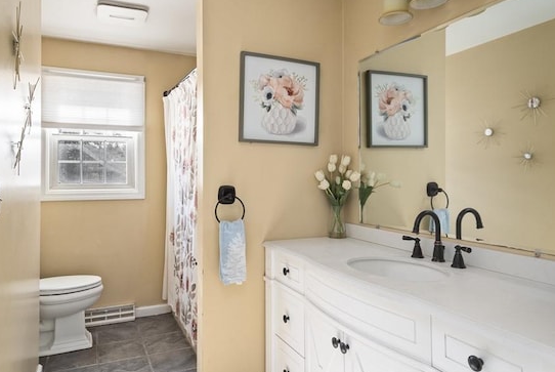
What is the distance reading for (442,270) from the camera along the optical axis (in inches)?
57.7

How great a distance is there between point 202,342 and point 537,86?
190 cm

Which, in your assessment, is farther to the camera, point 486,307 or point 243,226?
point 243,226

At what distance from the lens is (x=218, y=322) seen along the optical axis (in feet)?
6.54

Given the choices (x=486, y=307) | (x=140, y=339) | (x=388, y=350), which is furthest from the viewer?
(x=140, y=339)

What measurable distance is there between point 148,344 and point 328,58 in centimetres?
240

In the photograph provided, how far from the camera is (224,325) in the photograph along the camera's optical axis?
79.0 inches

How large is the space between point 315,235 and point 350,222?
23 centimetres

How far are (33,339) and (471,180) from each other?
2421 millimetres

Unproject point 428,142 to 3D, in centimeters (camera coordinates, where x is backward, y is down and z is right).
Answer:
(-177, -21, 72)

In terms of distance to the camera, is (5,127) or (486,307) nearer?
(486,307)

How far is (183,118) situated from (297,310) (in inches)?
66.2

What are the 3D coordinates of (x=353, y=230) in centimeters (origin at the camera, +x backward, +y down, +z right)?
(-221, 26, 45)

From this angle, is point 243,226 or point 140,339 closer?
point 243,226

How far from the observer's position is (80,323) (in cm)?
276

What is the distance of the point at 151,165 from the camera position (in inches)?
132

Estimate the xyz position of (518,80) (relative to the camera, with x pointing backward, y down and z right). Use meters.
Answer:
(-1.37, -0.39, 0.89)

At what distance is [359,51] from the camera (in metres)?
2.16

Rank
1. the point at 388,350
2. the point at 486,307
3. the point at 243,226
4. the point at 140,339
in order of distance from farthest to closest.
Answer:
1. the point at 140,339
2. the point at 243,226
3. the point at 388,350
4. the point at 486,307

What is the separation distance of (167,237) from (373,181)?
200 cm

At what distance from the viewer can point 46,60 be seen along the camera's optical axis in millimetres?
2998

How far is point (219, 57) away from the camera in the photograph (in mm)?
1973

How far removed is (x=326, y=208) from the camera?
2275 mm
